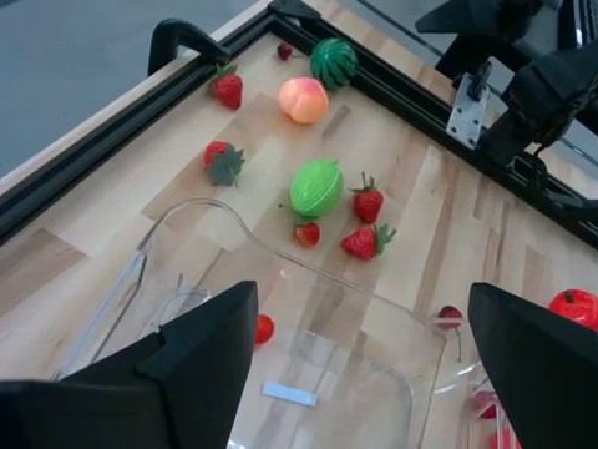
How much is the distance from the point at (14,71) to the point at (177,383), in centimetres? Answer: 171.1 centimetres
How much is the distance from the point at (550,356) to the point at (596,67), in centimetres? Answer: 51.5 centimetres
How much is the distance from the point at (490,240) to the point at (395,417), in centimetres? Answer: 27.0 centimetres
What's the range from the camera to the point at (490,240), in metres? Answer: 0.496 metres
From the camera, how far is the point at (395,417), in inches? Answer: 13.2 inches
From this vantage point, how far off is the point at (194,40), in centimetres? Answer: 44.9 centimetres
